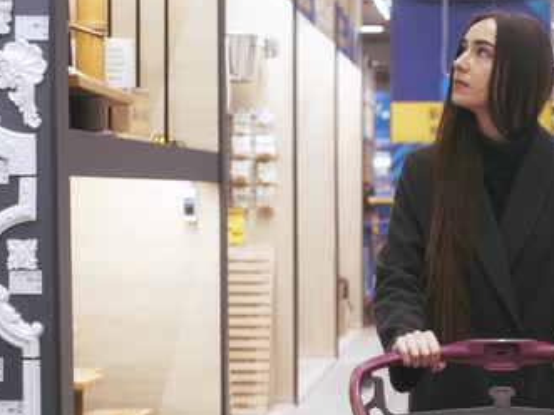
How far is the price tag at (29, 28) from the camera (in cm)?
291.0
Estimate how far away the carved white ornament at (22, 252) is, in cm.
296.7
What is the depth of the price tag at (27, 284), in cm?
297.7
